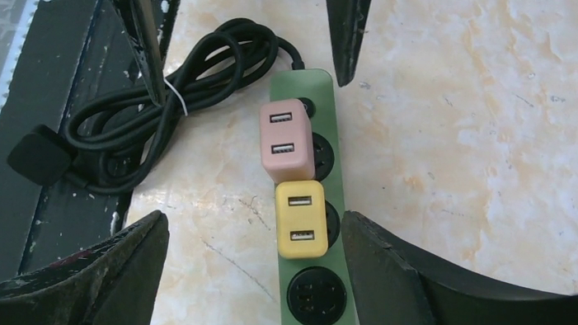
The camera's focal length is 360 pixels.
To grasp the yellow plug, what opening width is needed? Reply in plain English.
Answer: About 26 mm across.
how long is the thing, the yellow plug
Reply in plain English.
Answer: My estimate is 40 mm.
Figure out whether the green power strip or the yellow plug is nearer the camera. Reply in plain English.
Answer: Should be the yellow plug.
